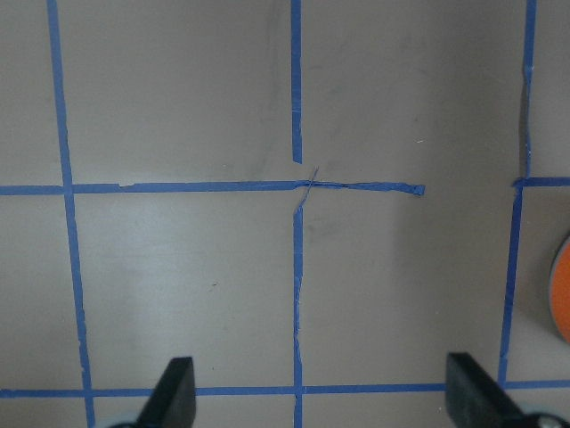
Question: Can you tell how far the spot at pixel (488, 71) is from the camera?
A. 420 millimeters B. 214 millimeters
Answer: A

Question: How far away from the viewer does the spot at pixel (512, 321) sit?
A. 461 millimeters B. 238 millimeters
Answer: A

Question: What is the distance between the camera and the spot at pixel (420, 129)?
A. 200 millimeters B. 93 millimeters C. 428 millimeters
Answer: C

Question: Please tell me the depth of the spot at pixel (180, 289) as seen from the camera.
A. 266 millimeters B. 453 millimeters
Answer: B

